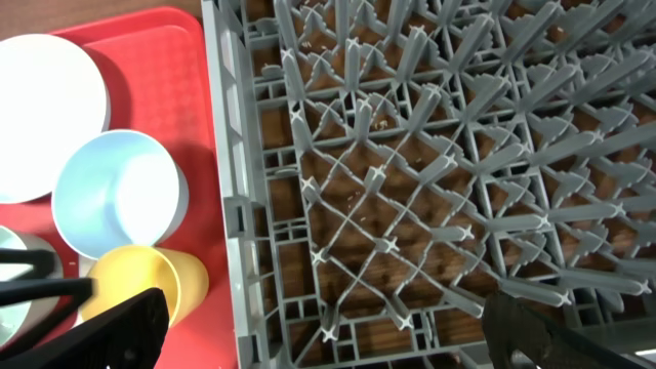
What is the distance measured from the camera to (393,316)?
253mm

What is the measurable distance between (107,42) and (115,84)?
0.054 metres

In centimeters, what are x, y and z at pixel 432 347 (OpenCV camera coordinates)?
(9.5, 14.6, 29.4)

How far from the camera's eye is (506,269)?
0.301 m

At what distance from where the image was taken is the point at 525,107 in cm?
31.1

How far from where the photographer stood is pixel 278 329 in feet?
0.995

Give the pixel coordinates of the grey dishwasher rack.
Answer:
(431, 154)

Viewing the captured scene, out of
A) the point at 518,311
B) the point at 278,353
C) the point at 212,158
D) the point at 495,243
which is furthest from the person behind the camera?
the point at 212,158

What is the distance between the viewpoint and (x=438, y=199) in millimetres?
318

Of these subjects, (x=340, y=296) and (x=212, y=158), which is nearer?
(x=340, y=296)

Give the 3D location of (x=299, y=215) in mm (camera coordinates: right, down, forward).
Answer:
(-24, 31, 324)

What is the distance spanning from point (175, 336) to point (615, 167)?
0.441 meters

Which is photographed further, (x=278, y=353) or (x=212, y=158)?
(x=212, y=158)

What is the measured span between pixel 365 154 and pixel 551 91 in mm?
167

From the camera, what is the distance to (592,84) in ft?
0.985

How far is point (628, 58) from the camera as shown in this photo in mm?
264

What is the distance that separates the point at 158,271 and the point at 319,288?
15.3cm

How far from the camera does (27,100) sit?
1.205 feet
